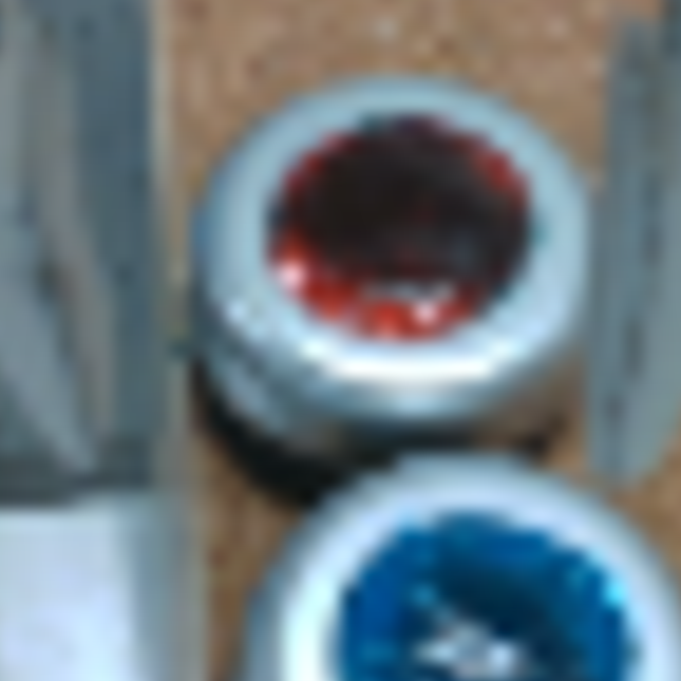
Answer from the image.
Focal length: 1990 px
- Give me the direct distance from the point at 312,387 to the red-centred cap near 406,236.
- Roughly 2.9 cm.
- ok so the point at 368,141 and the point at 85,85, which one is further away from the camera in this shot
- The point at 85,85 is further away.
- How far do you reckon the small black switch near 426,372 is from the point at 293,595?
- I can't tell, because I don't see any small black switch.
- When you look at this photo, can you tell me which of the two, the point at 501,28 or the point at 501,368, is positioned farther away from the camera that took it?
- Probably the point at 501,28.
